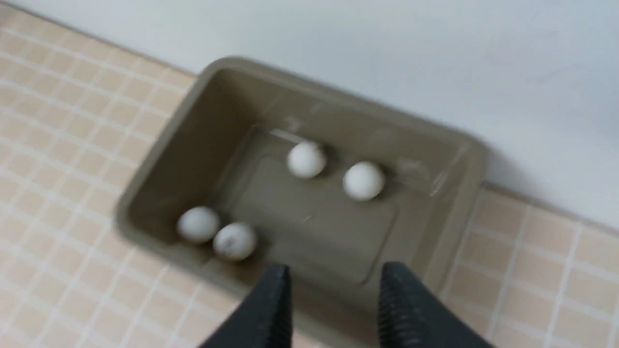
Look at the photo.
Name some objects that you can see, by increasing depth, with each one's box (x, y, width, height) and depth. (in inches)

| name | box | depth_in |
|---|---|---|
| white ball | [343, 161, 42, 40] | 17.4 |
| white ball | [213, 222, 44, 39] | 17.5 |
| white ball | [177, 206, 43, 38] | 17.9 |
| white ball | [287, 141, 40, 38] | 18.2 |
| brown plastic bin | [117, 58, 370, 290] | 19.3 |

